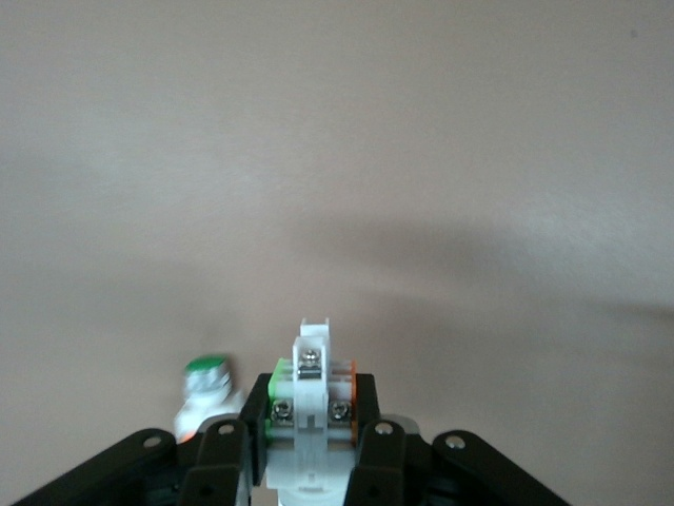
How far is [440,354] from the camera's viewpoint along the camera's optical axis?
295mm

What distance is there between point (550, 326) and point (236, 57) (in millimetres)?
287

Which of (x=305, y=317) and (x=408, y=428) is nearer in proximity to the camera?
(x=408, y=428)

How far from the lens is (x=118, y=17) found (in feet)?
0.86

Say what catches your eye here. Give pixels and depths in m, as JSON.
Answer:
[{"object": "red button", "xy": [314, 396], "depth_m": 0.136}]

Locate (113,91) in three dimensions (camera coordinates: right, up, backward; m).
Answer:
(-0.150, 0.110, -0.267)

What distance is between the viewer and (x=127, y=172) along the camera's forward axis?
0.27m

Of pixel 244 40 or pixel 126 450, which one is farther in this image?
pixel 244 40

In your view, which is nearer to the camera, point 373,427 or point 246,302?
point 373,427

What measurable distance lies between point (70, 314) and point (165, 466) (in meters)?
0.23

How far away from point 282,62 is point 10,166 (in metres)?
0.20

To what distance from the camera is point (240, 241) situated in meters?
0.28

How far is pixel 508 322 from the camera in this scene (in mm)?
293

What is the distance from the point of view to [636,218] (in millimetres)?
286

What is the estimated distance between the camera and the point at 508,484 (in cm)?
9.3

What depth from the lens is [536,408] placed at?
0.992 ft

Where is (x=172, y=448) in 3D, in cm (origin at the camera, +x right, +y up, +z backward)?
(-4.6, -5.2, -11.0)

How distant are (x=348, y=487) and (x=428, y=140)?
0.774 feet
